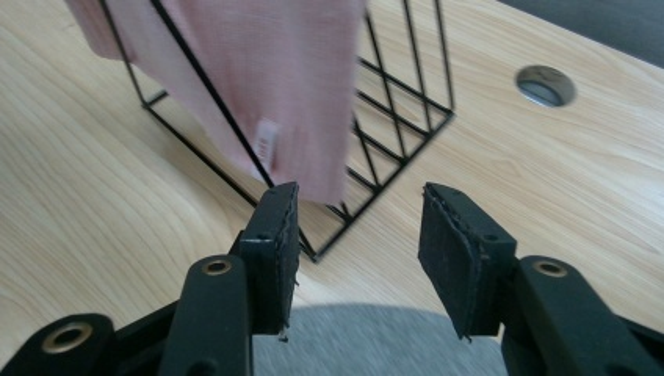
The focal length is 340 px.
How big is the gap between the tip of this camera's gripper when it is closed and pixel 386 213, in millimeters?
118

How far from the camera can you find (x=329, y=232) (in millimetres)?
219

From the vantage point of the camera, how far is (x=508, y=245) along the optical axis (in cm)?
6.3

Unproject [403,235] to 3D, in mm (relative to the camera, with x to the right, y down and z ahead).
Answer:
(46, 31, 219)

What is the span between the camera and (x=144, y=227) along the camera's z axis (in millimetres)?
221

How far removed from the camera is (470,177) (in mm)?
241

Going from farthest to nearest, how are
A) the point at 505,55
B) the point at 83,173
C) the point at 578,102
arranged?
the point at 505,55
the point at 578,102
the point at 83,173

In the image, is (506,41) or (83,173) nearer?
(83,173)

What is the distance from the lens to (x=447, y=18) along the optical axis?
1.088 feet

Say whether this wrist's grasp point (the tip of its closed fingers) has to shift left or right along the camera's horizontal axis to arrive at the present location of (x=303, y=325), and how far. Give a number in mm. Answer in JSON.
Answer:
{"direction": "left", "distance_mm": 24}

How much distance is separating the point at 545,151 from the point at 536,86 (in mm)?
73

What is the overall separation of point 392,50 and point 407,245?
0.605 ft

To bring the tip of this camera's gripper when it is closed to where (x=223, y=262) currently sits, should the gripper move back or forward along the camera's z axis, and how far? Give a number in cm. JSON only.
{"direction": "back", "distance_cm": 4.1}

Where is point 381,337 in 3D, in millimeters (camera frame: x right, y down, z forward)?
(27, 80, 182)

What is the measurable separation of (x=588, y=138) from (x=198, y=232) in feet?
0.961

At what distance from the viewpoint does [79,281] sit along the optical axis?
0.667ft

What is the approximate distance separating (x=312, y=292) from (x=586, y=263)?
0.560ft

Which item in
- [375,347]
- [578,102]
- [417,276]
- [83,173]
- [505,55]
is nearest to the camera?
[375,347]

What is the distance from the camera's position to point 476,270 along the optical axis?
63 millimetres

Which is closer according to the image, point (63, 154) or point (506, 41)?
point (63, 154)

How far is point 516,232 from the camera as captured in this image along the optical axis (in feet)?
0.723

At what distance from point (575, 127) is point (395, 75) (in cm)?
14.7

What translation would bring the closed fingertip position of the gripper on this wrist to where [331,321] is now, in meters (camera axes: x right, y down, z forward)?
(-0.009, 0.066, 0.071)

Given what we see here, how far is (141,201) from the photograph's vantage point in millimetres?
230

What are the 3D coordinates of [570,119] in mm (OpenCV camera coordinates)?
(190, -54, 268)

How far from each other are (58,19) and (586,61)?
49.6 cm
